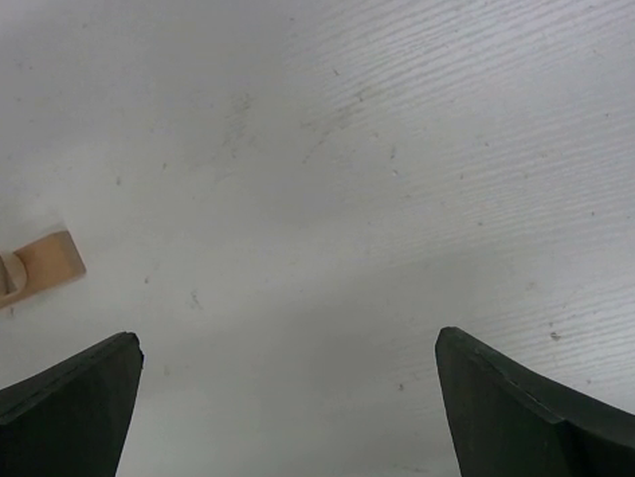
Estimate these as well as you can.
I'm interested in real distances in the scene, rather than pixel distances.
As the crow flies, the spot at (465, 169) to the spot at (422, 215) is 3.2 centimeters.
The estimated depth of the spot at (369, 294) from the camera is 30.0 centimeters.
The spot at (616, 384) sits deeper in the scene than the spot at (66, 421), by 17.8 centimeters.
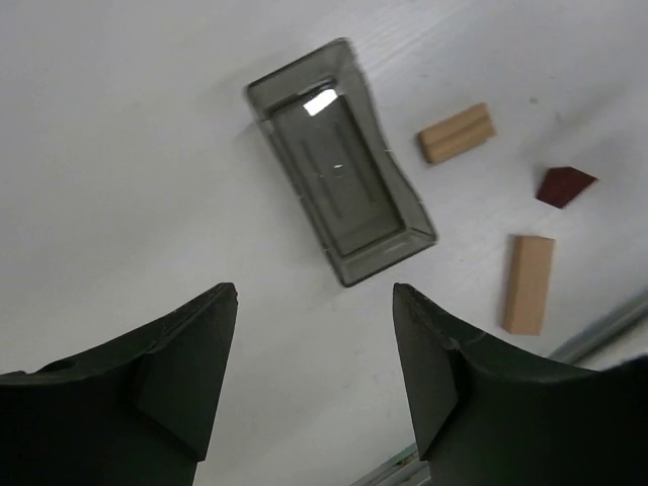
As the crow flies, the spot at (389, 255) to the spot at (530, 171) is 14.8 centimeters.
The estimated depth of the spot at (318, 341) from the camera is 36.5 centimeters.
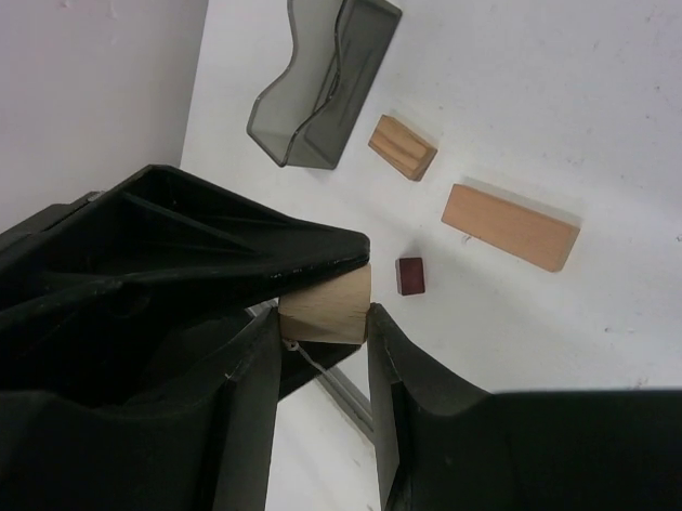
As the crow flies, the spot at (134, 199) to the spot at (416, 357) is 9.6 centimeters.
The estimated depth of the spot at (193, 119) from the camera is 68.0 centimeters.
